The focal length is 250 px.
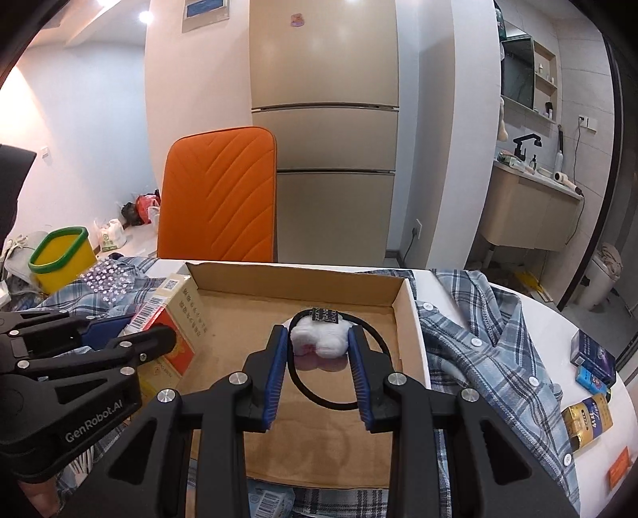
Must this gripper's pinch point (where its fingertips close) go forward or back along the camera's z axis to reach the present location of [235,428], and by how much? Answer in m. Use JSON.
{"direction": "back", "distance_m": 0.076}

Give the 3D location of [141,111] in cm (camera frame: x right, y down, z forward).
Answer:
(-218.9, -194.7, 194.3)

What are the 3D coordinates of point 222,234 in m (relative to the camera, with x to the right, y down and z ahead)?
(-0.215, -0.077, 0.516)

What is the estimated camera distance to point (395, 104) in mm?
674

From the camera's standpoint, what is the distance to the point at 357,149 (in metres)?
0.78

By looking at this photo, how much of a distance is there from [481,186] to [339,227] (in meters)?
0.68

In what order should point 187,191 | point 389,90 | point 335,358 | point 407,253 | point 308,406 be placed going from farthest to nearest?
point 407,253 > point 389,90 > point 187,191 > point 308,406 > point 335,358

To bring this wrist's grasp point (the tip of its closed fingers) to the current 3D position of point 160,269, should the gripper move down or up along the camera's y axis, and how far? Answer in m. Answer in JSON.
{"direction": "up", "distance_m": 0.035}

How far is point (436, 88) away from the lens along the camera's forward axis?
0.80 meters

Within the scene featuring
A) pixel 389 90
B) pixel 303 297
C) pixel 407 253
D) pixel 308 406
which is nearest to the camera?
pixel 308 406

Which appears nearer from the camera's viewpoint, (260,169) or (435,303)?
(435,303)

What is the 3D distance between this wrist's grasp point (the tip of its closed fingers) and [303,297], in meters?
0.12

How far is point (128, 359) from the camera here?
87 mm

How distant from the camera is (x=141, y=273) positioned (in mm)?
296

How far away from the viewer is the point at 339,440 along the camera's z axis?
14.5 centimetres

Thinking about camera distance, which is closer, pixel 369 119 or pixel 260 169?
pixel 260 169

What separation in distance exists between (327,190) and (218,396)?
0.88 metres

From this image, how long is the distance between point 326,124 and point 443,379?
818 millimetres

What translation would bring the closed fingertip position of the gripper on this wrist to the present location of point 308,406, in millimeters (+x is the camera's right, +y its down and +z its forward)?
(-9, 69, 38)

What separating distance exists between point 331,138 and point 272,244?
52.1cm

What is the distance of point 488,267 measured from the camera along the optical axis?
1.53m

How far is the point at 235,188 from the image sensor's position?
1.507 ft

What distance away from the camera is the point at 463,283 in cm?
26.9

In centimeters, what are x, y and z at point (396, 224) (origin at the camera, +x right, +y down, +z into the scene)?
(50.3, -28.6, 151.2)

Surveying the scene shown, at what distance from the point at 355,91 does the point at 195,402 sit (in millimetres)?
888

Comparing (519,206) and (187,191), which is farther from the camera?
(519,206)

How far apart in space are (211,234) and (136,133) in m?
2.93
